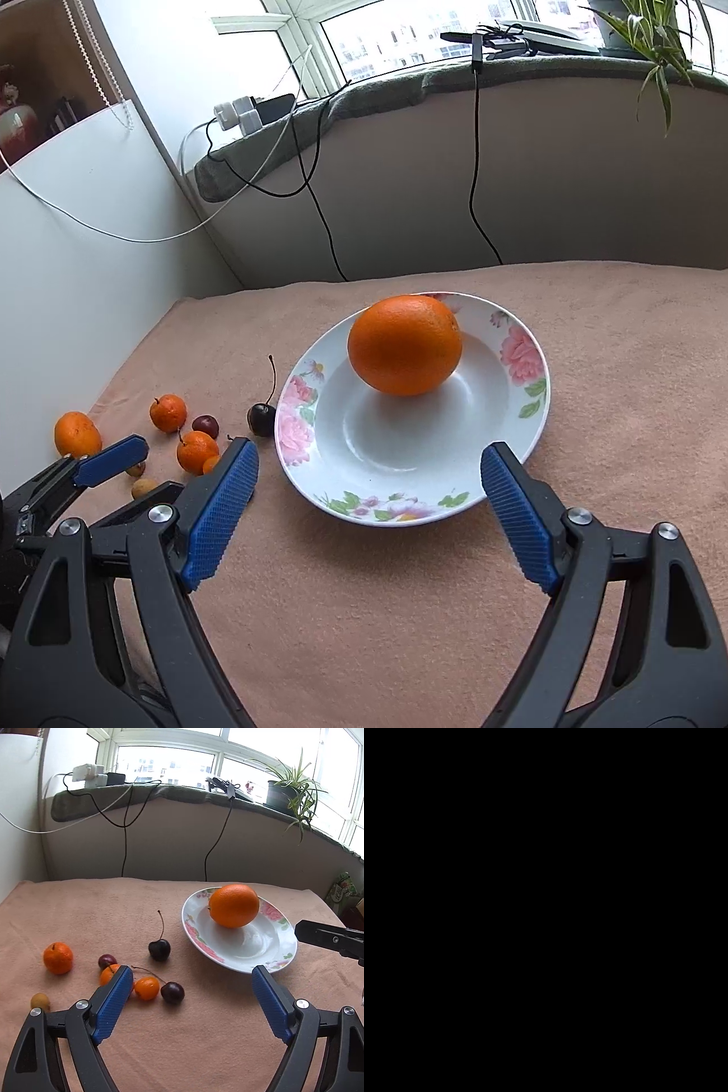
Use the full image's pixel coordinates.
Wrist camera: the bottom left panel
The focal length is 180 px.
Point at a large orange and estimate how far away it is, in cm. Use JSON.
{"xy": [233, 905], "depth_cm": 24.9}
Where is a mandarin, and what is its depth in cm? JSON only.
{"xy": [57, 958], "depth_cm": 16.0}
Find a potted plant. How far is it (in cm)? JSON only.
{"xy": [289, 792], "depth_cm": 39.9}
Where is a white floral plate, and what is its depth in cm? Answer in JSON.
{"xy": [266, 956], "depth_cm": 23.3}
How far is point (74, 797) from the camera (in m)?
0.299
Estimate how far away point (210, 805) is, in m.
0.398
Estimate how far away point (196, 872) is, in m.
0.509
